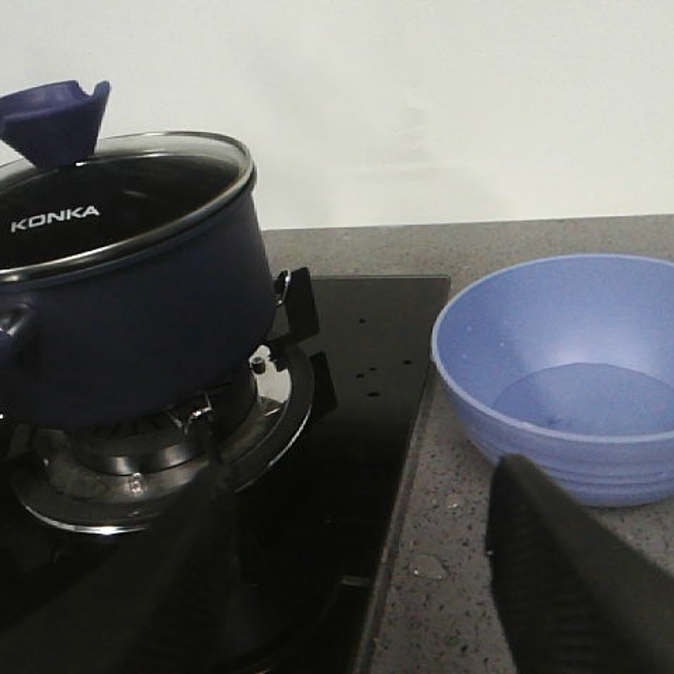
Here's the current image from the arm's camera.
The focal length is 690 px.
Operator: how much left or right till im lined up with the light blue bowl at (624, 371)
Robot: right 5.7 in
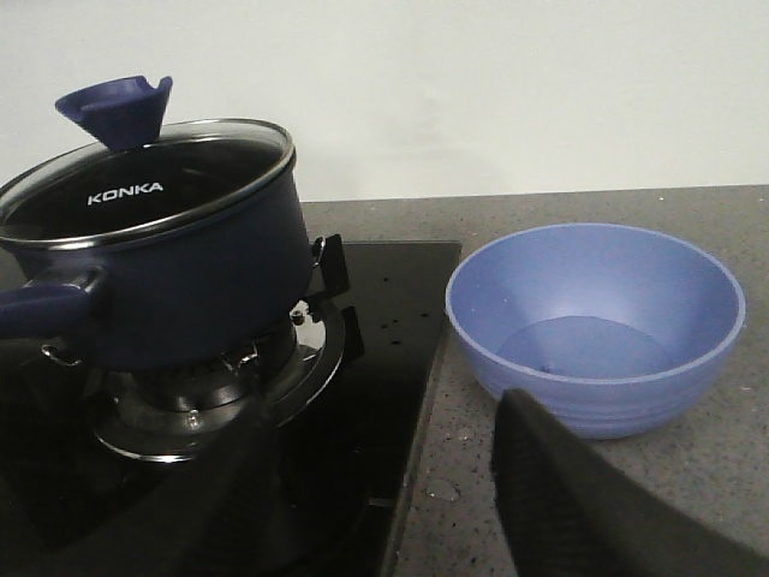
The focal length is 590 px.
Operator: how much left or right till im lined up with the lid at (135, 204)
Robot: left 4.7 in
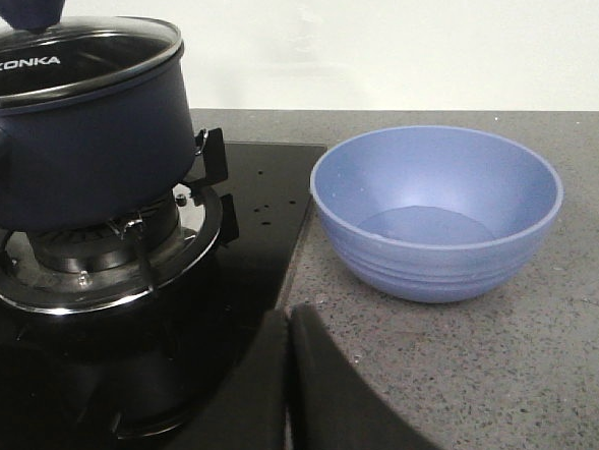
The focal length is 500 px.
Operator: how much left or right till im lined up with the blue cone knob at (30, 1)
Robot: left 6.0 in
